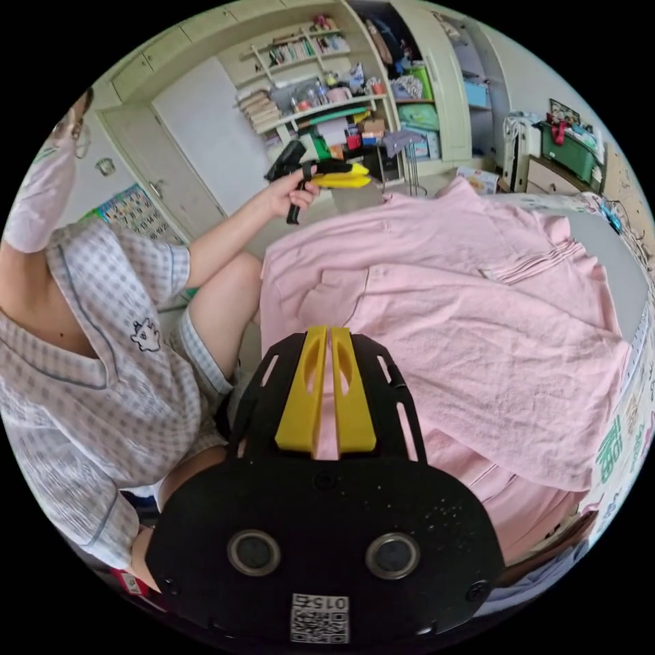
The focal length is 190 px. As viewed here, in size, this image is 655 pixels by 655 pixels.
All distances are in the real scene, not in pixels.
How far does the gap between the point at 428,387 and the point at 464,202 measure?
475 mm

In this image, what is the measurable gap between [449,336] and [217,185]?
2.769m

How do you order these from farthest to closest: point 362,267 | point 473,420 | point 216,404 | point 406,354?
point 216,404, point 362,267, point 406,354, point 473,420

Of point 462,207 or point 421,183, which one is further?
point 421,183

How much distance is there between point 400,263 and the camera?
28.2 centimetres

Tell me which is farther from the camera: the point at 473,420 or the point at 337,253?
the point at 337,253

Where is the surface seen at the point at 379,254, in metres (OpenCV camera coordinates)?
(0.096, -0.139, 0.317)

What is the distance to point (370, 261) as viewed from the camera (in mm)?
311

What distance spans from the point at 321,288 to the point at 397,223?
23.1cm

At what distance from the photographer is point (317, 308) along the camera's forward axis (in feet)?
0.931

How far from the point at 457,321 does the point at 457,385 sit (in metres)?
0.086

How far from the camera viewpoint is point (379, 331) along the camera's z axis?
24.0 centimetres

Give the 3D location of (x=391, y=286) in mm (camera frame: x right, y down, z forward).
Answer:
(96, -66, 265)

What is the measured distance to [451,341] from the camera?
208mm

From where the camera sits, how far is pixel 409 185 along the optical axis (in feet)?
4.536

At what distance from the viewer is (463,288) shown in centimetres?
23.4

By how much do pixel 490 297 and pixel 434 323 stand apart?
0.348 feet

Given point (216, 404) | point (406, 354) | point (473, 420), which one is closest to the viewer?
point (473, 420)

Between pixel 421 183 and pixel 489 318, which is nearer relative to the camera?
pixel 489 318

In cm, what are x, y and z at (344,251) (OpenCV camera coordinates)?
(3.4, -15.1, 33.9)

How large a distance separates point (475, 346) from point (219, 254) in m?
0.461

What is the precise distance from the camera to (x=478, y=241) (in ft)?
0.901

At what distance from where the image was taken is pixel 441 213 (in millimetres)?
343
